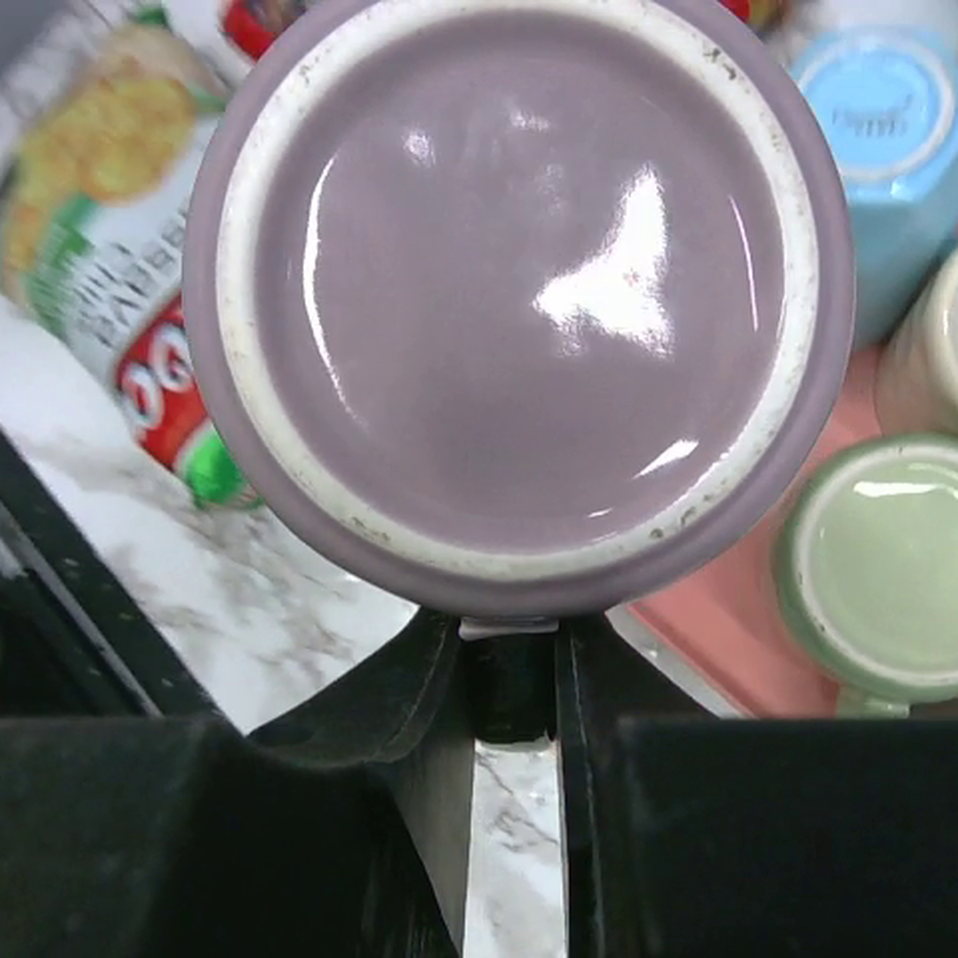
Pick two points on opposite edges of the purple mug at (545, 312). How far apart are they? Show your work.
Physical size ~ 8.2 cm
Endpoints: (186, 312), (853, 312)
Size in the image = 853 - 186 = 667 px
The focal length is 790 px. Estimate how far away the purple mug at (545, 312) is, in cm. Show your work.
Depth = focal length * physical size / size in the image = 790 * 8.2 / 667 = 9.7 cm
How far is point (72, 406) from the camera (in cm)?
42.2
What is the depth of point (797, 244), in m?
0.09
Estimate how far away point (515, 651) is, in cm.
11.8
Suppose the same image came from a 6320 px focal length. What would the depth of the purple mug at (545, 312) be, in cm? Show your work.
Depth = focal length * physical size / size in the image = 6320 * 8.2 / 667 = 77.7 cm
